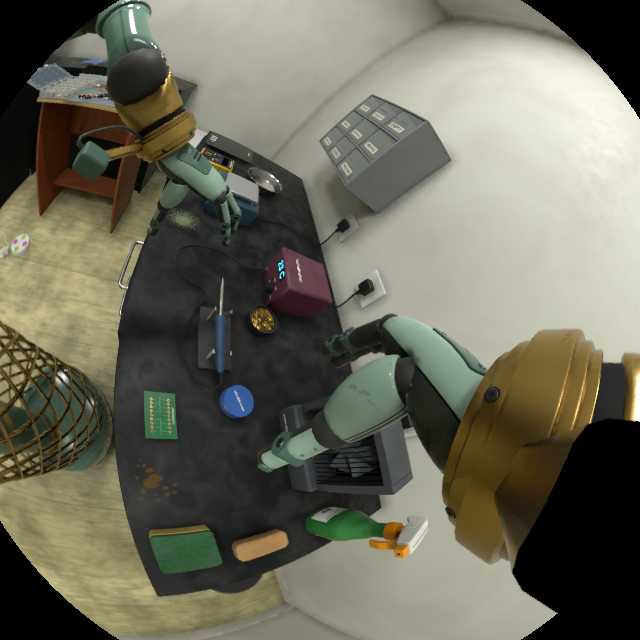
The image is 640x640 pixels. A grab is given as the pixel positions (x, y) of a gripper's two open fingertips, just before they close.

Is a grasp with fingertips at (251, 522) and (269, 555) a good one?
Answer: Yes

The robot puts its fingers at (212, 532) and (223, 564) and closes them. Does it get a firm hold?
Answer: No

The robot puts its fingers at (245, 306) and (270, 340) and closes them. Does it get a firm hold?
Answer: Yes

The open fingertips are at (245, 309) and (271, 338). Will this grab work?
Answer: Yes

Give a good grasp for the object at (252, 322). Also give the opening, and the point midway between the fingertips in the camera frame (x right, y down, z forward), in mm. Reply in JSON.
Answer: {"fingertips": [[246, 307], [272, 337]], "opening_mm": 84, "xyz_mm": [-127, 6, 468]}

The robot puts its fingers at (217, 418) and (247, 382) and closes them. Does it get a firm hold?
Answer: Yes

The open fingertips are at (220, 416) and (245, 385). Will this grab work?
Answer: Yes

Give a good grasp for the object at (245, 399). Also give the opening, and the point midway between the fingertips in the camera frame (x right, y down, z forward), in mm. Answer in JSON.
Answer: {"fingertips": [[227, 382], [243, 422]], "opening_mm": 74, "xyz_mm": [-145, 141, 353]}

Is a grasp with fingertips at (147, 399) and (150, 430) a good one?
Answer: No

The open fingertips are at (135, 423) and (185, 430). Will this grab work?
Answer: Yes

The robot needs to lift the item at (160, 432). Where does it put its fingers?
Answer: [[134, 411], [186, 417]]

